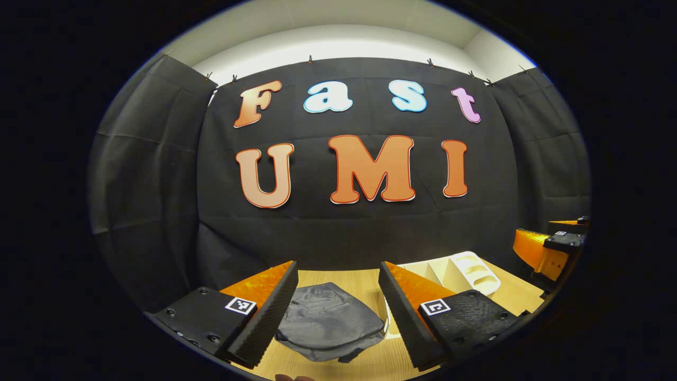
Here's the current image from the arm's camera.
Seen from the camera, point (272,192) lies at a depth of 71.3 centimetres.
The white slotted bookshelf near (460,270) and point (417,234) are 32.0 centimetres apart.
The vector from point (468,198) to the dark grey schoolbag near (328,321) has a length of 86.0 centimetres.
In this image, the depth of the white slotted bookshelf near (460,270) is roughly 41.1 centimetres.
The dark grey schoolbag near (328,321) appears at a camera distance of 38.2 centimetres.
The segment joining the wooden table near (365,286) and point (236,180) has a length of 81.5 centimetres.
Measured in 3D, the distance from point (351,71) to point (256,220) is 97.9 centimetres.
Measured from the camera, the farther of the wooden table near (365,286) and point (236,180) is point (236,180).
